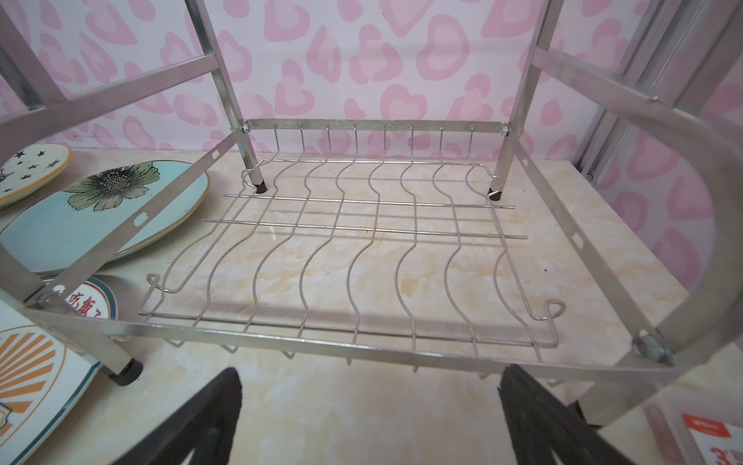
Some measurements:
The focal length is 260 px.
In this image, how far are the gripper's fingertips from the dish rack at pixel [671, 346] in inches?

5.2 in

